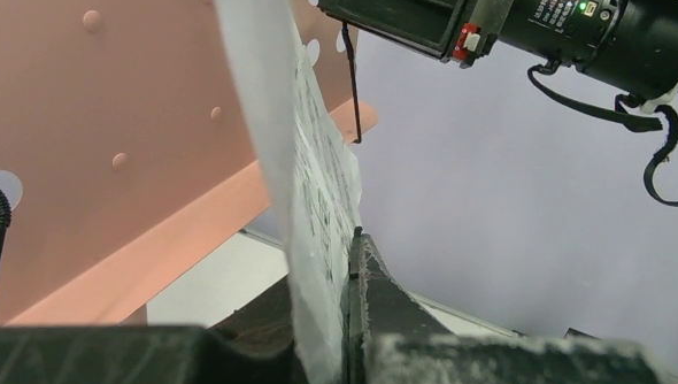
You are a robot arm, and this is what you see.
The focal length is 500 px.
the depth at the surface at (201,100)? The depth is 26.8 cm.
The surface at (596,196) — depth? Looks like 72.1 cm.
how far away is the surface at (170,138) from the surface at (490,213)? Just about 63.8 cm.
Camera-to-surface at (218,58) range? Its depth is about 26.8 cm.
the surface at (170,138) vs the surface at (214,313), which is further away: Looks like the surface at (214,313).
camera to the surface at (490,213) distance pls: The camera is 79.9 cm from the surface at (490,213).
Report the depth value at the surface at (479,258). About 84.8 cm from the camera.
